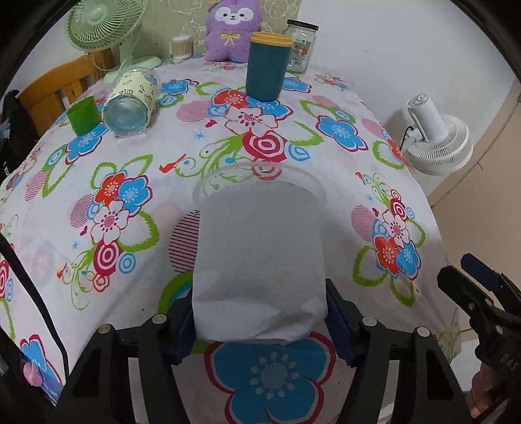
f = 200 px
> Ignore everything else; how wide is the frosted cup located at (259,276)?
6.1 centimetres
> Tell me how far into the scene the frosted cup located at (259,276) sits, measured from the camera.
8.1 centimetres
